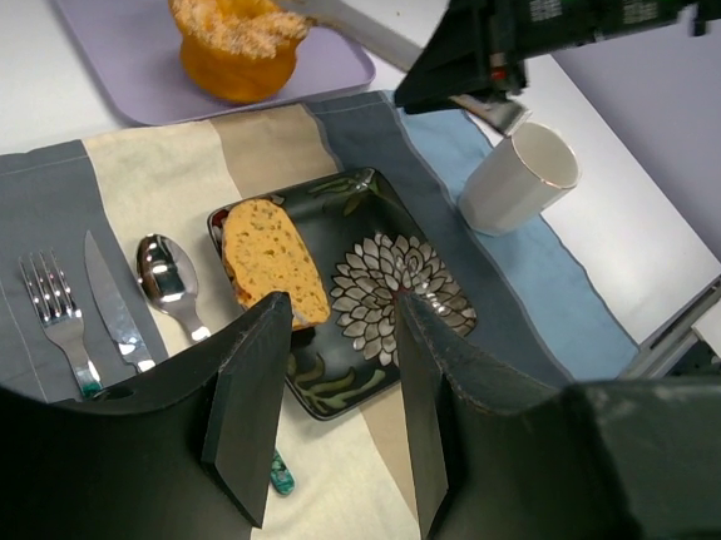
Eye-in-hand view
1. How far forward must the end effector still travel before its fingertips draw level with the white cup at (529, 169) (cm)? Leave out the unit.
25.2
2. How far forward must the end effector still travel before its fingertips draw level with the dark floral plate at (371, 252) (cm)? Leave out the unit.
20.4
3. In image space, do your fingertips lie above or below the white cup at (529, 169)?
below
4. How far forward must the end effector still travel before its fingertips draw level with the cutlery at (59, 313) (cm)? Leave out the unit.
9.3
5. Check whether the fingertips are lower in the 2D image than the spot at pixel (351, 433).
no
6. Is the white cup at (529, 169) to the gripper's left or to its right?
right
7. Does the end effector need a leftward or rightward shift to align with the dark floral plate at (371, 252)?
right
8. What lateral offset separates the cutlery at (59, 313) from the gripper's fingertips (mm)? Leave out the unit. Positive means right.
-200
